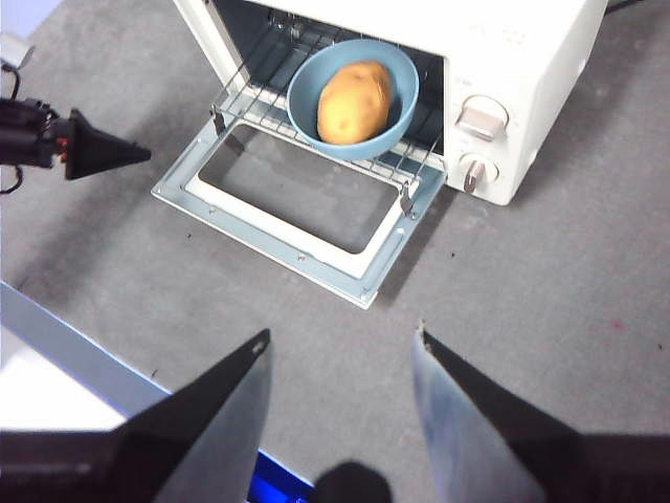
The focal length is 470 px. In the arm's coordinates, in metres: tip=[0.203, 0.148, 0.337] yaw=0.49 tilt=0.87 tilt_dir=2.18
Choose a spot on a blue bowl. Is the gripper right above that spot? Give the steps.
Blue bowl: at (310, 79)
Spot straight below the gripper: (393, 451)
Offset right in the picture ≈ -0.060 m
Offset up in the picture ≈ 0.322 m
Picture right, in the arm's axes = (cos(yaw), sin(yaw)) = (cos(0.49), sin(0.49)) = (0.882, 0.471)
Picture up, in the arm's axes = (-sin(yaw), cos(yaw)) = (-0.471, 0.882)
Move = offset right × picture right + offset up × picture up = -0.060 × (0.882, 0.471) + 0.322 × (-0.471, 0.882) = (-0.205, 0.256) m
Target = tip + move = (0.203, 0.148) + (-0.205, 0.256) = (-0.002, 0.404) m
Distance to move = √((-0.205)² + 0.256²) = 0.328 m
Lined up (within 0.02 m)? 0.328 ≥ 0.02, so no
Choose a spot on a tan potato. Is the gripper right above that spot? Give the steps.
Tan potato: at (354, 100)
Spot straight below the gripper: (393, 451)
Offset right in the picture ≈ -0.015 m
Offset up in the picture ≈ 0.270 m
Picture right, in the arm's axes = (cos(yaw), sin(yaw)) = (cos(0.49), sin(0.49)) = (0.882, 0.471)
Picture up, in the arm's axes = (-sin(yaw), cos(yaw)) = (-0.471, 0.882)
Move = offset right × picture right + offset up × picture up = -0.015 × (0.882, 0.471) + 0.270 × (-0.471, 0.882) = (-0.140, 0.231) m
Target = tip + move = (0.203, 0.148) + (-0.140, 0.231) = (0.063, 0.379) m
Distance to move = √((-0.140)² + 0.231²) = 0.270 m
Lined up (within 0.02 m)? 0.270 ≥ 0.02, so no
